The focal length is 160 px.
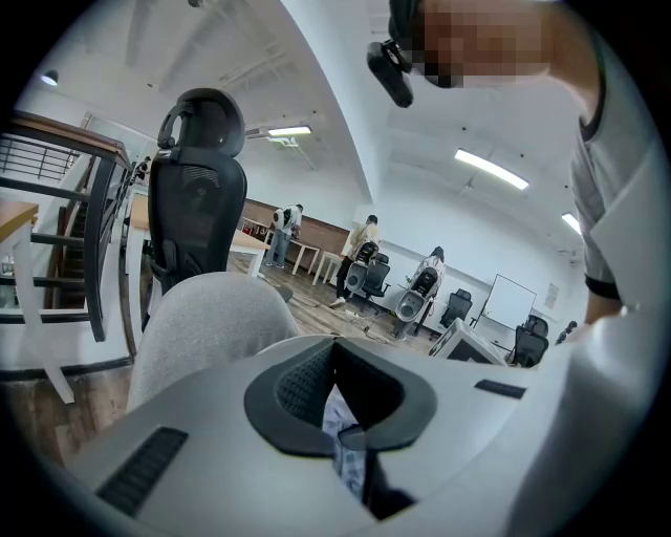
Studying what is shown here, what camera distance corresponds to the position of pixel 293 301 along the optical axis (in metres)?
1.985

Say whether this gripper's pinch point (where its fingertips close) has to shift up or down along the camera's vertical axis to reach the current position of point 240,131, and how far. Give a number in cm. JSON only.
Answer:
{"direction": "up", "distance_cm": 35.0}

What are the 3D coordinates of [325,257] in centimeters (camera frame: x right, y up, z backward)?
(-16.8, 14.1, -336.8)

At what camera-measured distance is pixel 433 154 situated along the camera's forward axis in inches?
86.65

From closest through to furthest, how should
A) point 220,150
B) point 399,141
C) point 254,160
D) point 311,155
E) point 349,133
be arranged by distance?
1. point 220,150
2. point 349,133
3. point 399,141
4. point 311,155
5. point 254,160

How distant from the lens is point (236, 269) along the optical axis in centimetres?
218.3

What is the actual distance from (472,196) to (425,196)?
104.6 centimetres

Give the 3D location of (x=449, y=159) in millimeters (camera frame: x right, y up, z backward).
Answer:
(2041, 1836, -2106)

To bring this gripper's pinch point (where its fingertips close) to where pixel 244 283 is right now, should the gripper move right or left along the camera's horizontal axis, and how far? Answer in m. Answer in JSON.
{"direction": "left", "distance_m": 0.174}

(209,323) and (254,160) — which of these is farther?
(254,160)

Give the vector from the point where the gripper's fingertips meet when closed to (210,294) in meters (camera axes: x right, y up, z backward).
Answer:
(-0.204, 0.005, -0.102)

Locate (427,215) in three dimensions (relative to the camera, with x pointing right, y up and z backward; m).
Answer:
(1.910, 0.988, -2.862)

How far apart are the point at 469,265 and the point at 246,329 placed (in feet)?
12.197

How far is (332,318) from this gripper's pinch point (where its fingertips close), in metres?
1.974

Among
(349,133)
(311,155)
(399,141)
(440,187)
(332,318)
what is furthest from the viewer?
(311,155)

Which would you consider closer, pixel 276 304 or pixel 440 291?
pixel 276 304

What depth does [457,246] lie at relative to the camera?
2673mm

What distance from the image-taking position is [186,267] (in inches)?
13.93

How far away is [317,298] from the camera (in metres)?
2.411

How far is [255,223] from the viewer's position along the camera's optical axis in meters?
4.141

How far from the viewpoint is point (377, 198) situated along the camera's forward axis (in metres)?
3.177

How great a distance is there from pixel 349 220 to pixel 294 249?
4.949 ft

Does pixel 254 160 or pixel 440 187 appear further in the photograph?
pixel 254 160

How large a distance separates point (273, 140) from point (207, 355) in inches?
158.87

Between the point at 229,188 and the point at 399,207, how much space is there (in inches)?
132.64

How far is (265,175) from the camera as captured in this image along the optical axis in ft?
13.790

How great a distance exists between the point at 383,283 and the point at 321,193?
2547 millimetres
